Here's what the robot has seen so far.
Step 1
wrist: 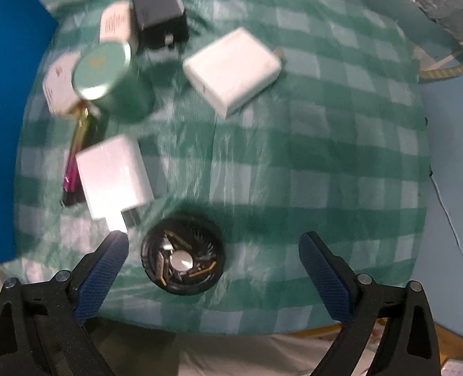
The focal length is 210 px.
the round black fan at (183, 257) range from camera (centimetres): 12.5
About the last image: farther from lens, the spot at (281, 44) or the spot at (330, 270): spot at (281, 44)
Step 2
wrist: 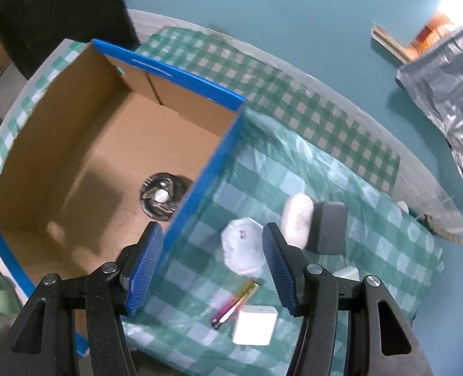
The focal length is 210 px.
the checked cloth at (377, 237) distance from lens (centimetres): 27.0
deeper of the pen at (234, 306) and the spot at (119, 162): spot at (119, 162)
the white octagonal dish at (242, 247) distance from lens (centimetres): 24.0
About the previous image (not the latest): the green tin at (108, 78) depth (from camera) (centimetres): 9.0
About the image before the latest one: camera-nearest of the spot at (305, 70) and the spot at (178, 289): spot at (178, 289)
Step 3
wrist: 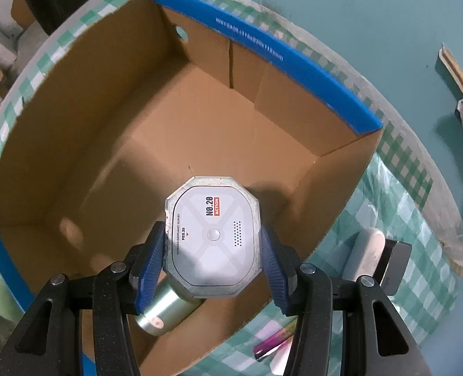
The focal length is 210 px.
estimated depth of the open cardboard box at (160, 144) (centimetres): 21.3
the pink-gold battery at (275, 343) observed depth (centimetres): 19.1
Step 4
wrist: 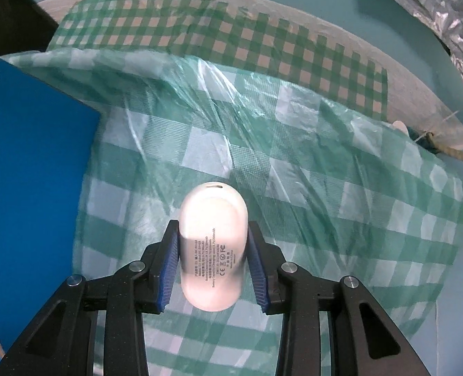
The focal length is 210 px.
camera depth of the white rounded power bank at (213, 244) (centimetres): 9.9
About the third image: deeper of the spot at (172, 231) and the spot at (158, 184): spot at (158, 184)
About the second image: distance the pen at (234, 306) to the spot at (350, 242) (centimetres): 18.3
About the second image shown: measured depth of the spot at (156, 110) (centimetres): 28.2
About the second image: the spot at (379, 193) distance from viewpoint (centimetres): 27.9
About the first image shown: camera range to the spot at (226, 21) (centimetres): 15.5
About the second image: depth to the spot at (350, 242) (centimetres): 26.8
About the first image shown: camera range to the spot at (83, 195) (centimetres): 14.2
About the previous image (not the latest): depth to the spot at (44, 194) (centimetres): 18.3
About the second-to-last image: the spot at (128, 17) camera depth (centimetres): 12.7
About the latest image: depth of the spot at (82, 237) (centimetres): 14.3
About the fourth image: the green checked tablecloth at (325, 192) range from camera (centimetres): 15.4
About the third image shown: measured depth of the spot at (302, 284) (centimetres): 7.4
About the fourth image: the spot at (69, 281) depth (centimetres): 5.7
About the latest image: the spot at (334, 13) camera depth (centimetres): 36.5
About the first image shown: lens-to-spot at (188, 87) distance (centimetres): 15.2
